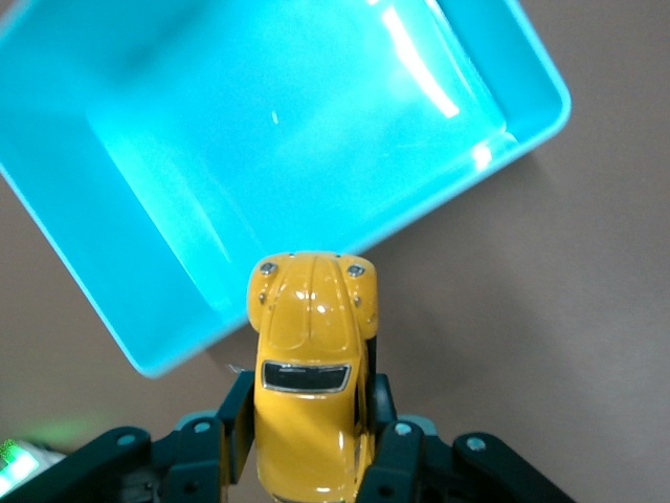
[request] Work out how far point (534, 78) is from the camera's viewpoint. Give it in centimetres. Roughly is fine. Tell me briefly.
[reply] From the viewpoint of this photo, point (534, 78) is 21 centimetres away.
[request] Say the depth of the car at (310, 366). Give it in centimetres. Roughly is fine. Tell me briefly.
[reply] Along the camera's viewing axis, the car at (310, 366) is 14 centimetres out.
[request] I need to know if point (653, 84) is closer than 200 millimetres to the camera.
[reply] no
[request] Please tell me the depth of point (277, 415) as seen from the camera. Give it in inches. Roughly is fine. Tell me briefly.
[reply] Seen from the camera, point (277, 415) lies at a depth of 5 inches.
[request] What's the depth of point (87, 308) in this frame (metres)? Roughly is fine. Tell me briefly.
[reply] Along the camera's viewing axis, point (87, 308) is 0.42 metres out.
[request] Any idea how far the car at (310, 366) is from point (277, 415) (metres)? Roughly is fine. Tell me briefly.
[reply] Measured point to point, the car at (310, 366) and point (277, 415) are 0.02 metres apart.
